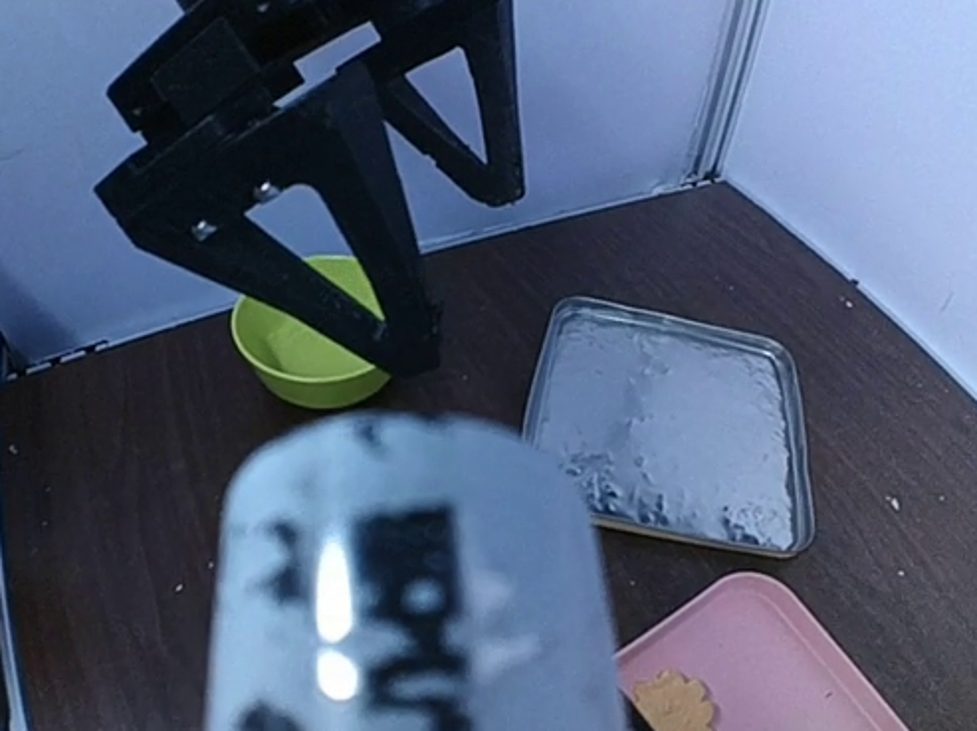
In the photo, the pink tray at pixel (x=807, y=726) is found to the right of the gripper.
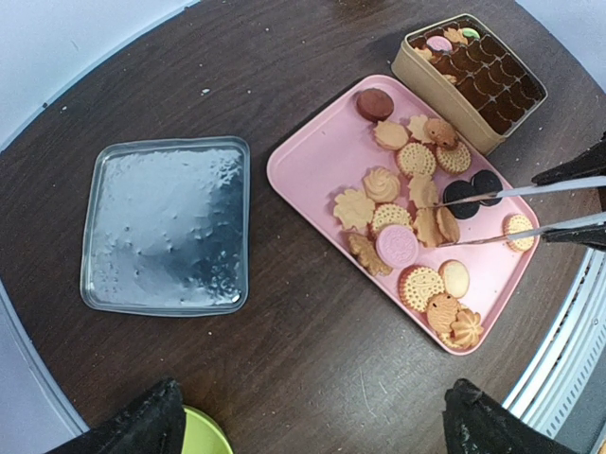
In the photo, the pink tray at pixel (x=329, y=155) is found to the right of the gripper.
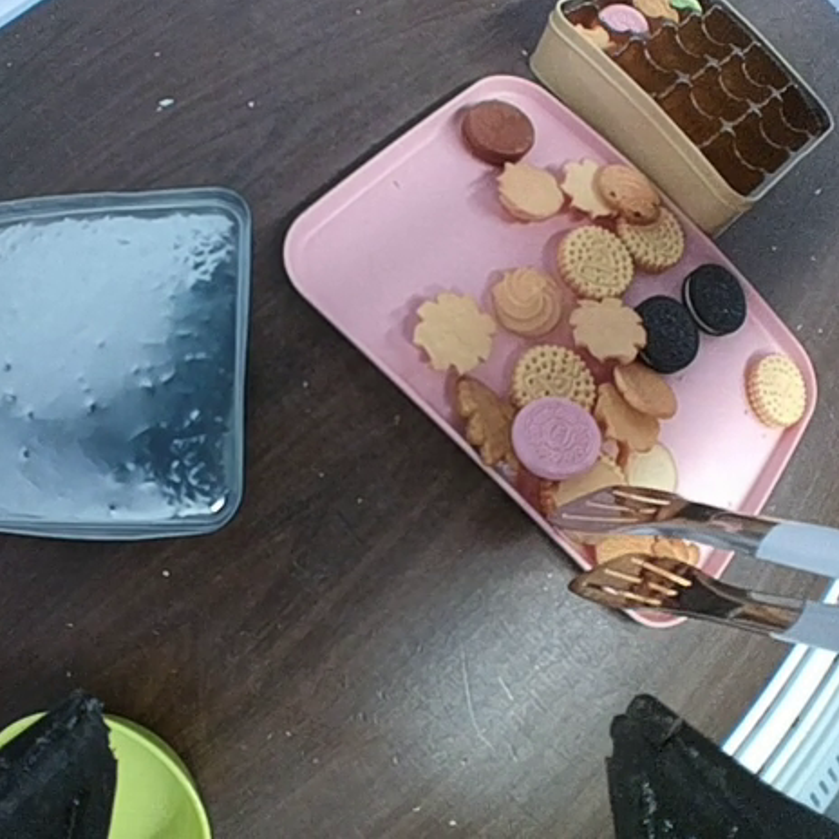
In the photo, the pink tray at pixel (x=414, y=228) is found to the right of the gripper.
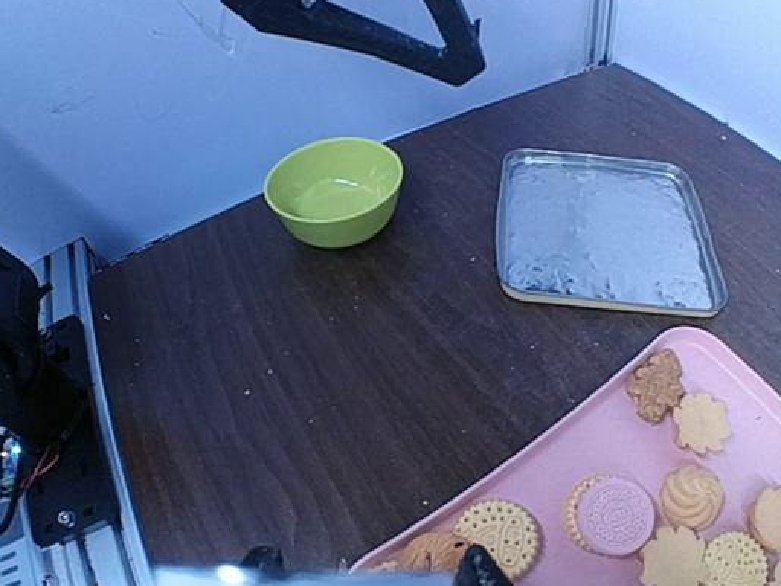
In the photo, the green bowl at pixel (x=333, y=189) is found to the left of the gripper.
